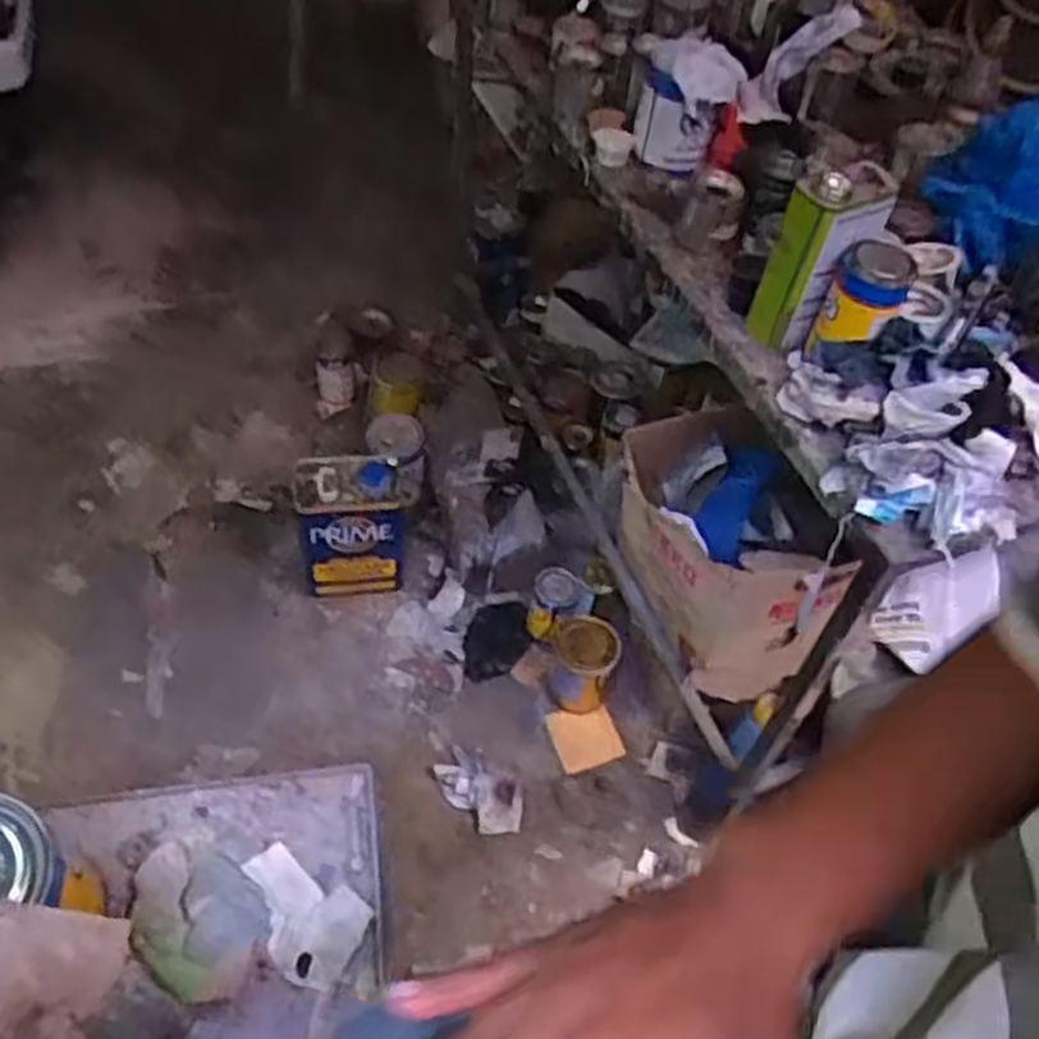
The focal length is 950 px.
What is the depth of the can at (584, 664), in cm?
154.5
